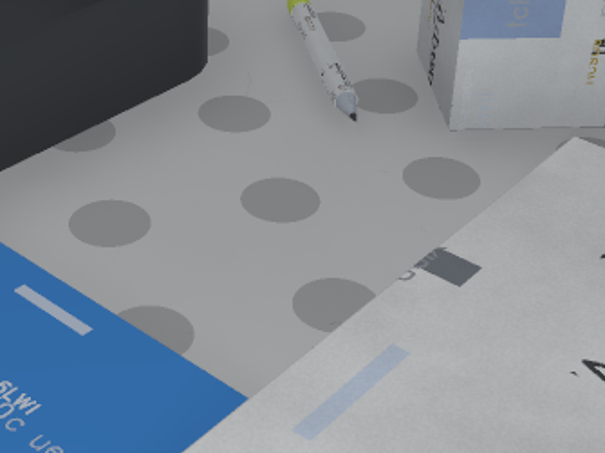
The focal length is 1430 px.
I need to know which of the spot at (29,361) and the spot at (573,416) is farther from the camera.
The spot at (29,361)

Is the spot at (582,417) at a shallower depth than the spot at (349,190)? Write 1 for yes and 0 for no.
1

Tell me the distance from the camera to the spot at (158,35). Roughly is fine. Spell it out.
Fifty-one centimetres

